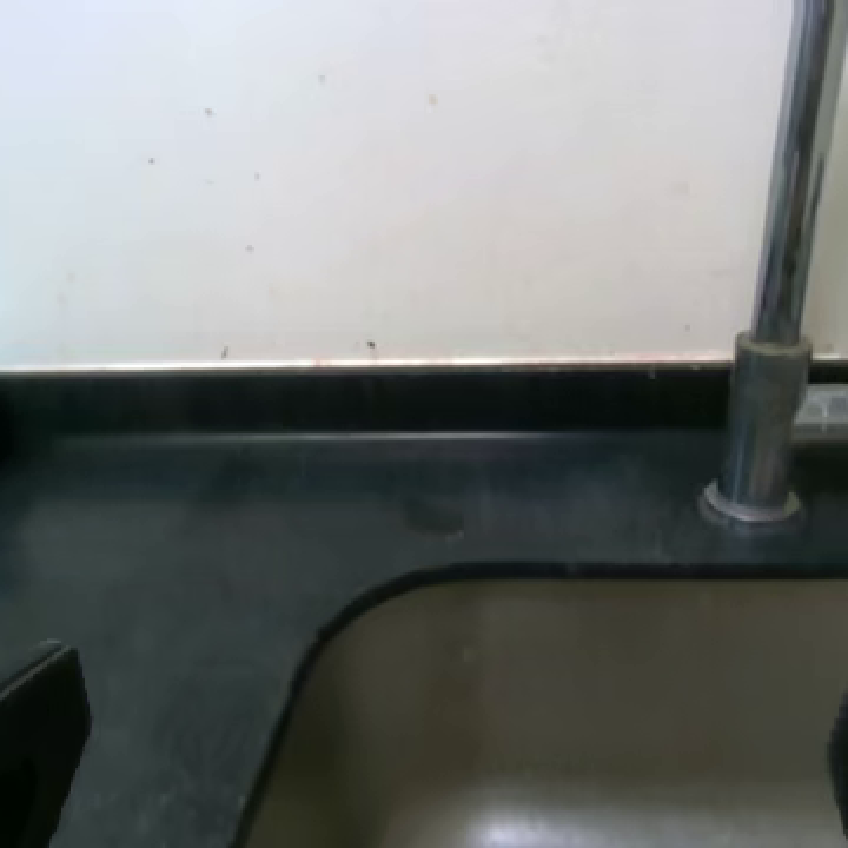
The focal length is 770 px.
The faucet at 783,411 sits 14 inches from the gripper's fingertips.
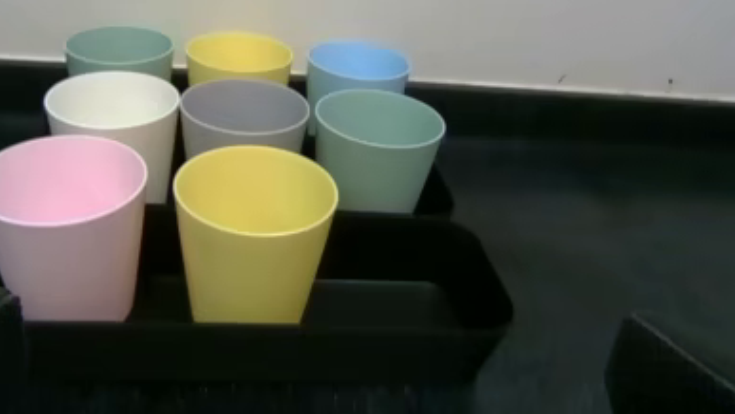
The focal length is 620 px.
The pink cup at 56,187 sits 9 inches from the gripper's fingertips.
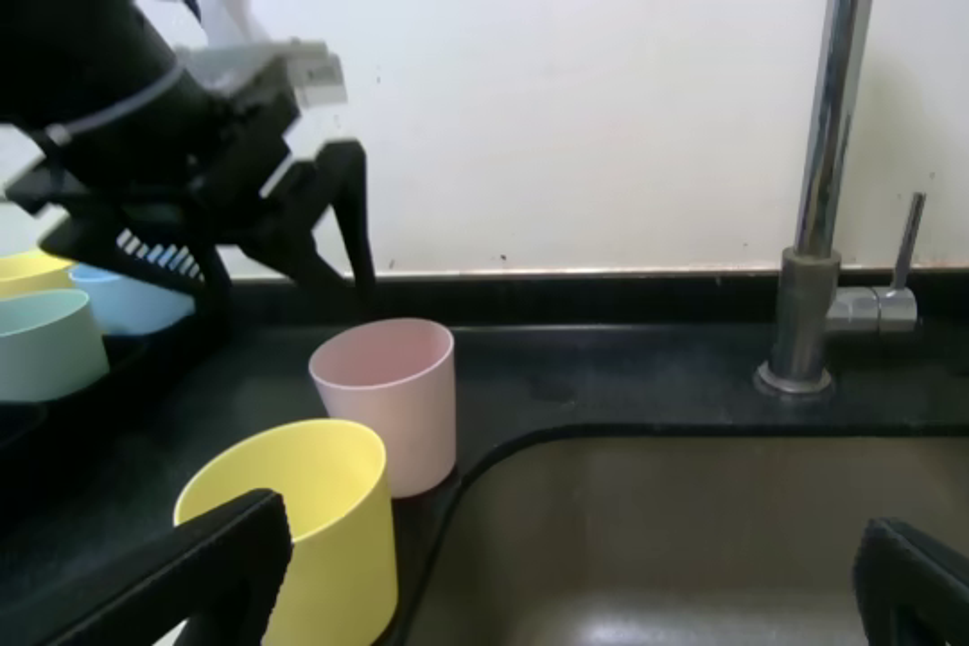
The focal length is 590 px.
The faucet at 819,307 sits 14 inches from the gripper's fingertips.
